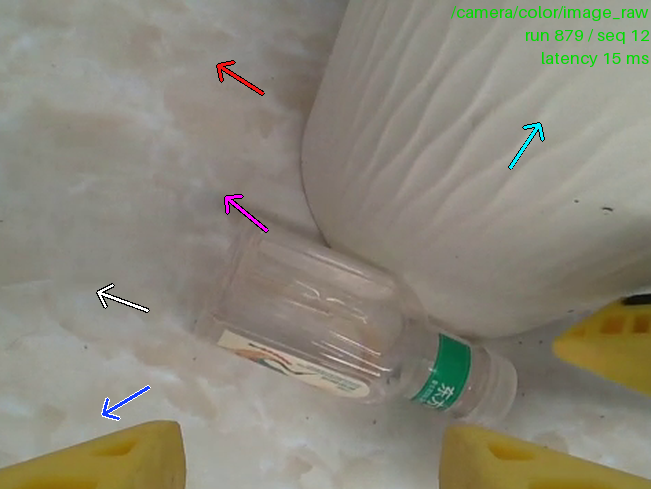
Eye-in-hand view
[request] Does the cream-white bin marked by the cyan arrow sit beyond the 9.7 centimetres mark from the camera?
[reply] Yes.
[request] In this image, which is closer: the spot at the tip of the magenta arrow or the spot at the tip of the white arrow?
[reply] The spot at the tip of the white arrow.
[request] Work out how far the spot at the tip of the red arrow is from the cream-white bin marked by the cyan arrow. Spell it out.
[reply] Twenty-five centimetres.
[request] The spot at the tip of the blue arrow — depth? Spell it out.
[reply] Twenty-five centimetres.
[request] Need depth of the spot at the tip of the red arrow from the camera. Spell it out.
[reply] Thirty-seven centimetres.
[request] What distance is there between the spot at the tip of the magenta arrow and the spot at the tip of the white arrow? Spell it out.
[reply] Nine centimetres.
